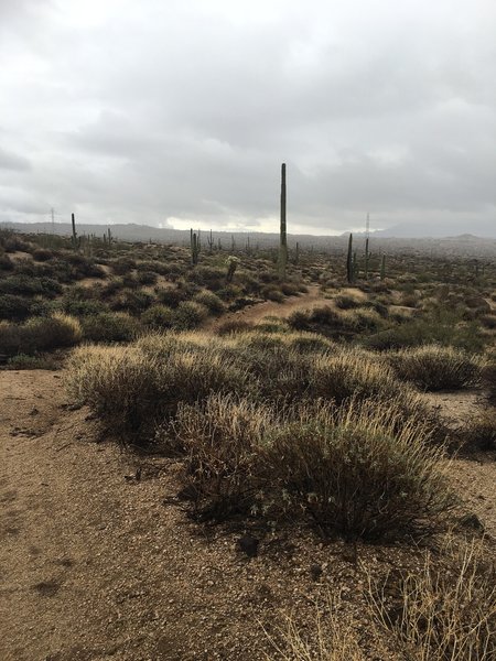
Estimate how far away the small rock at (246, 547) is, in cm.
369.5
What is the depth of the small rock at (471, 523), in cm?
406.6
